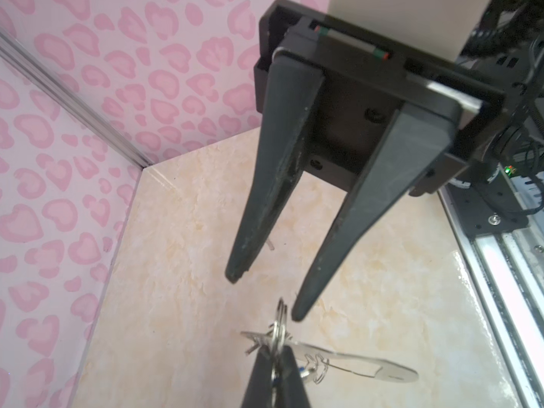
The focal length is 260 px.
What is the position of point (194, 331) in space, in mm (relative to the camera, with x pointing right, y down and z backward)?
(-139, 215, -455)

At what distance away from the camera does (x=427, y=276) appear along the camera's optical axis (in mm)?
356

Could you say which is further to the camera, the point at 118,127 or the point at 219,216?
the point at 118,127

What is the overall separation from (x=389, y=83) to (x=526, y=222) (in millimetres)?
383

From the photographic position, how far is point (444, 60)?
101mm

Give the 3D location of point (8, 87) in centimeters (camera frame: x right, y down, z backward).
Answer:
(-54.4, -22.5, -54.0)

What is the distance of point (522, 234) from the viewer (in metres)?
0.335

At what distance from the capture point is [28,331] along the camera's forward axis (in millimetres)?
476

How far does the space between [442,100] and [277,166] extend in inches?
2.46

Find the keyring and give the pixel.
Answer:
(352, 364)

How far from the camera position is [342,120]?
11.1 cm

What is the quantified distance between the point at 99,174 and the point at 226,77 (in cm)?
40.9

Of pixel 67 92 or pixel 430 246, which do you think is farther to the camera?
pixel 67 92

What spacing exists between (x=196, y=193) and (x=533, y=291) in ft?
2.005

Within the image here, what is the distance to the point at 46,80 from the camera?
587mm

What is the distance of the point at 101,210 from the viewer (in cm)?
66.6

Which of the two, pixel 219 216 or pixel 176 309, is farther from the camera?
pixel 219 216

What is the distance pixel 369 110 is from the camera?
10.3 centimetres
